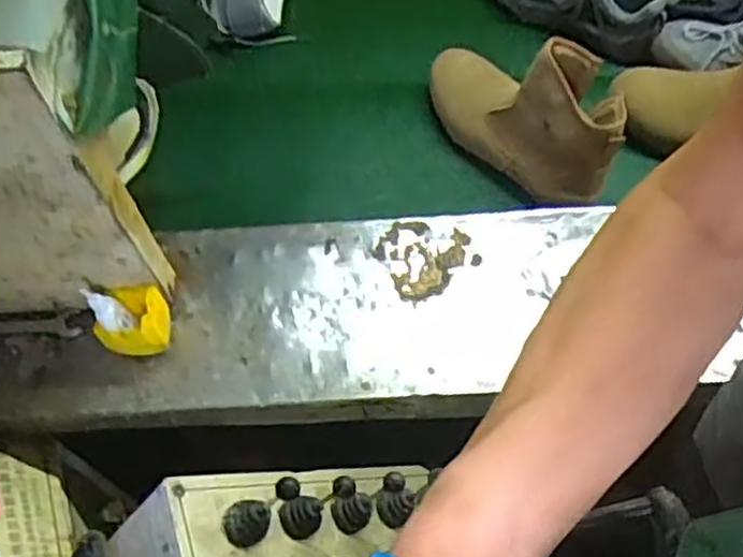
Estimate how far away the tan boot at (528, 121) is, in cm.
94.9
